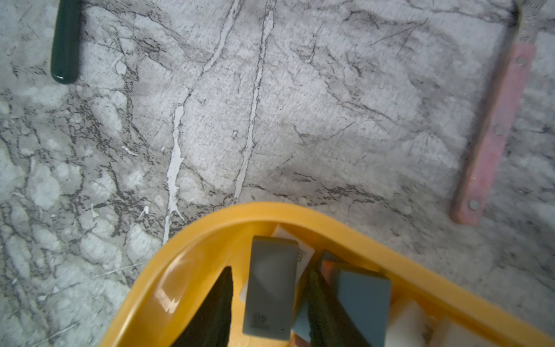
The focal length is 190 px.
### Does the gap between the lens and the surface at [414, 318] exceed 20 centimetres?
no

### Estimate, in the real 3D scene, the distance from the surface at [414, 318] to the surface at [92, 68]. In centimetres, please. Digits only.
26.9

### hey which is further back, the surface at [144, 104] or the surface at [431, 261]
surface at [144, 104]

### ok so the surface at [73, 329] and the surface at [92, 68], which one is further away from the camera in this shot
surface at [92, 68]

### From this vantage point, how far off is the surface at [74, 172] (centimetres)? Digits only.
14.3

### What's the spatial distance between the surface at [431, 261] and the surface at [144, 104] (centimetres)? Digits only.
22.1

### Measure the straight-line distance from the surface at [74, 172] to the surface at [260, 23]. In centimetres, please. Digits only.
17.6

